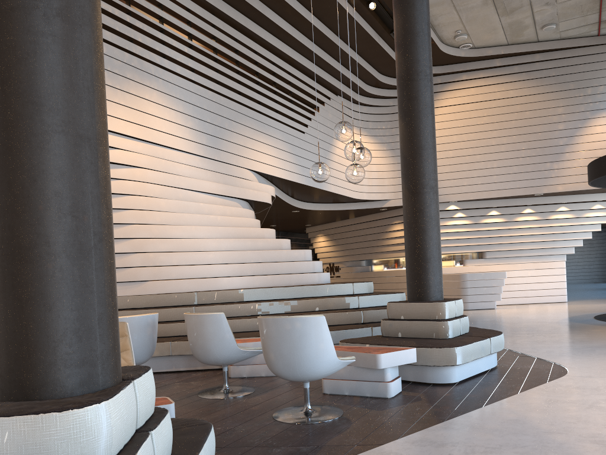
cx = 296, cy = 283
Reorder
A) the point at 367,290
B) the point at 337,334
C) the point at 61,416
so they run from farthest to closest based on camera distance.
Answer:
the point at 367,290, the point at 337,334, the point at 61,416

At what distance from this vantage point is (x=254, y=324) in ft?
21.4

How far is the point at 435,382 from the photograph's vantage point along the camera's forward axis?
465 cm

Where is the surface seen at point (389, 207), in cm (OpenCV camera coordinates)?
(239, -198, 1352)

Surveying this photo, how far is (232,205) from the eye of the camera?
325 inches

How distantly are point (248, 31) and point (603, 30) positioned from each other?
823 centimetres

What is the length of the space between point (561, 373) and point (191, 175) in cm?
531

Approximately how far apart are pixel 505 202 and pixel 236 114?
7.73m

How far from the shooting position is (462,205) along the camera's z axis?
13.1 meters

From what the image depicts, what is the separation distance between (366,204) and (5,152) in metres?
12.3

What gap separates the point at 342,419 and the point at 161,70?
549cm

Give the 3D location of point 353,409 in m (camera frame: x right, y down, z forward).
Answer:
(0.43, 0.96, 3.99)

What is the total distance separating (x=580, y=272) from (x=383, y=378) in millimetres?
26627

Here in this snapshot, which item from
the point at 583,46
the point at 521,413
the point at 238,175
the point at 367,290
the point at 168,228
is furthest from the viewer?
the point at 583,46

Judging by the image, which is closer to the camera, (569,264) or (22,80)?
(22,80)

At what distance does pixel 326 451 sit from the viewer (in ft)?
10.0

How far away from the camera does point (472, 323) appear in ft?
32.0

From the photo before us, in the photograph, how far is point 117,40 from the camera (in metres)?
6.35

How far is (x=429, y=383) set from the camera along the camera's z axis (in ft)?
15.5

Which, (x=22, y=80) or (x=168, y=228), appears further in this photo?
(x=168, y=228)

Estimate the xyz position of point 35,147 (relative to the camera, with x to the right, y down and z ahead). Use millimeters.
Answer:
(-747, -388, 1489)

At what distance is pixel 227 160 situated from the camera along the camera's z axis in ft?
27.0

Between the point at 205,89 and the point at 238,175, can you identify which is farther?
the point at 238,175
